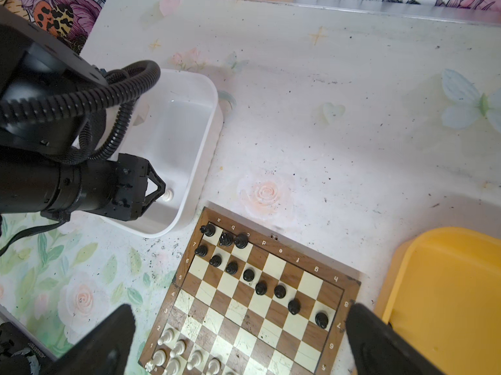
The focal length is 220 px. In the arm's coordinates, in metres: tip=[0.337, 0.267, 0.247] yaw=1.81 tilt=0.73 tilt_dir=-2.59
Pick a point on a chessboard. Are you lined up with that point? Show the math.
Chessboard: pixel (254, 310)
Going straight down, the gripper lands at: (281, 264)
Offset right in the picture ≈ -0.039 m
Offset up in the picture ≈ -0.056 m
Picture right, in the arm's axes = (cos(yaw), sin(yaw)) = (cos(1.81), sin(1.81)) = (-0.237, 0.972)
Picture up, in the arm's axes = (-sin(yaw), cos(yaw)) = (-0.972, -0.237)
Move = offset right * picture right + offset up * picture up = -0.039 * (-0.237, 0.972) + (-0.056) * (-0.972, -0.237) = (0.064, -0.025) m
New position = tip + move = (0.337, 0.267) + (0.064, -0.025) = (0.401, 0.242) m
Distance to move = sqrt(0.064^2 + (-0.025)^2) = 0.069 m
Lined up (within 0.02 m)? 0.069 >= 0.02, so no
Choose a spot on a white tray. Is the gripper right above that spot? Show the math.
White tray: pixel (176, 125)
Going straight down, the gripper lands at: (281, 264)
Offset right in the picture ≈ -0.183 m
Offset up in the picture ≈ 0.230 m
Picture right, in the arm's axes = (cos(yaw), sin(yaw)) = (cos(1.81), sin(1.81)) = (-0.237, 0.972)
Picture up, in the arm's axes = (-sin(yaw), cos(yaw)) = (-0.972, -0.237)
Move = offset right * picture right + offset up * picture up = -0.183 * (-0.237, 0.972) + 0.230 * (-0.972, -0.237) = (-0.180, -0.232) m
New position = tip + move = (0.337, 0.267) + (-0.180, -0.232) = (0.157, 0.035) m
Distance to move = sqrt((-0.180)^2 + (-0.232)^2) = 0.294 m
Lined up (within 0.02 m)? 0.294 >= 0.02, so no
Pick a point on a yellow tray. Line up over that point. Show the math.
Yellow tray: pixel (468, 299)
Going straight down, the gripper lands at: (281, 264)
Offset right in the picture ≈ 0.215 m
Offset up in the picture ≈ -0.034 m
Picture right, in the arm's axes = (cos(yaw), sin(yaw)) = (cos(1.81), sin(1.81)) = (-0.237, 0.972)
Picture up, in the arm's axes = (-sin(yaw), cos(yaw)) = (-0.972, -0.237)
Move = offset right * picture right + offset up * picture up = 0.215 * (-0.237, 0.972) + (-0.034) * (-0.972, -0.237) = (-0.018, 0.217) m
New position = tip + move = (0.337, 0.267) + (-0.018, 0.217) = (0.319, 0.484) m
Distance to move = sqrt((-0.018)^2 + 0.217^2) = 0.218 m
Lined up already (within 0.02 m)? 0.218 >= 0.02, so no
